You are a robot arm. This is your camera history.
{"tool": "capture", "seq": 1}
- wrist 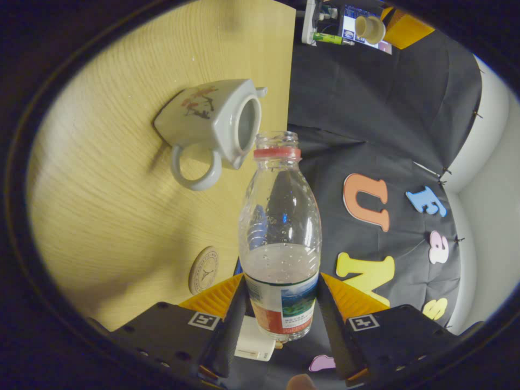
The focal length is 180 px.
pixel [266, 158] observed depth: 106 mm
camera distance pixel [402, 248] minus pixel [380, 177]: -262 mm
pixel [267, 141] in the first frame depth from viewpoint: 107 mm
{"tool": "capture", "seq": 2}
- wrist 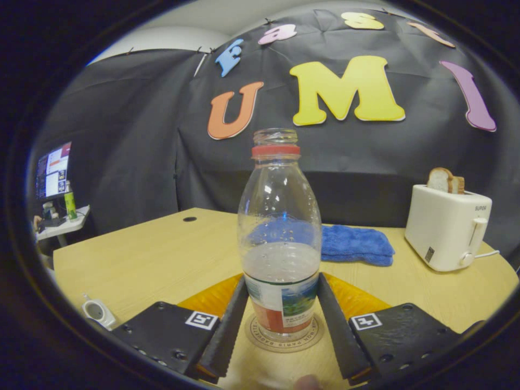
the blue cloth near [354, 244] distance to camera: 325 mm
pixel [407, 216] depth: 364 mm
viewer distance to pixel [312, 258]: 99 mm
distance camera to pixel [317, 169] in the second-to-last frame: 867 mm
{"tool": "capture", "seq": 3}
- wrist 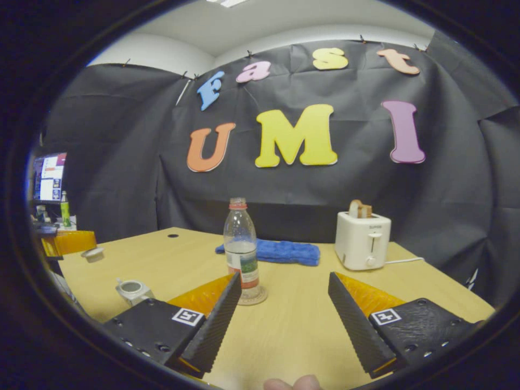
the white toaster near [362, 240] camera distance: 371 mm
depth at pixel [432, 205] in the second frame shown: 207 mm
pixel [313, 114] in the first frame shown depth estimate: 978 mm
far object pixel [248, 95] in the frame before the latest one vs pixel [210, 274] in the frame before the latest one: pixel [248, 95] in the frame before the latest one
